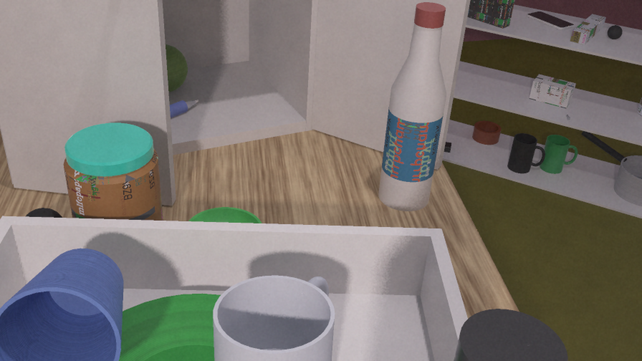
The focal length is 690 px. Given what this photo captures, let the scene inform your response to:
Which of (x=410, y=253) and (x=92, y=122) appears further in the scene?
(x=92, y=122)

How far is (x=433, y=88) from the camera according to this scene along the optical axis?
0.721m

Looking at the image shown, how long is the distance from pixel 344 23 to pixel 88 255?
1.489 feet

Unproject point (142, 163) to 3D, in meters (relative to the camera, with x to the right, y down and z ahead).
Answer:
(-0.164, -0.016, 0.638)

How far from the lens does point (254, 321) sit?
21.51 inches

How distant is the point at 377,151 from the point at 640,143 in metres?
1.469

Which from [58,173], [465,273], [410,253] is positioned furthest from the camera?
[58,173]

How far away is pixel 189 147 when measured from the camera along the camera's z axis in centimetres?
87.8

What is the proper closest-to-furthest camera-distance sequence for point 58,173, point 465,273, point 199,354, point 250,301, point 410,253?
1. point 250,301
2. point 199,354
3. point 410,253
4. point 465,273
5. point 58,173

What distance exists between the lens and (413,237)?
24.88 inches

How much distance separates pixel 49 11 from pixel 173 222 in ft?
0.794

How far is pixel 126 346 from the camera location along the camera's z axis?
1.901 feet

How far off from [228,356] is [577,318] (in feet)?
4.964

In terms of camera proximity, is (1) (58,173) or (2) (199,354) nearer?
(2) (199,354)

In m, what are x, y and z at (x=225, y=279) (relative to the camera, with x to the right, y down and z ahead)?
(-0.090, 0.094, 0.653)

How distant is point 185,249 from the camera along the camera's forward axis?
24.90 inches

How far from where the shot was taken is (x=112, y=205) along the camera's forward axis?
635 mm

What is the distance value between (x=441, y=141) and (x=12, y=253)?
0.497 meters

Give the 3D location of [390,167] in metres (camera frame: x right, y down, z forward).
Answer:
(0.078, -0.014, 0.777)

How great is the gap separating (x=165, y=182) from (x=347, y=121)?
0.876 ft

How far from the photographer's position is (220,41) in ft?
3.479

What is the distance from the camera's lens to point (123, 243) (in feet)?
2.056
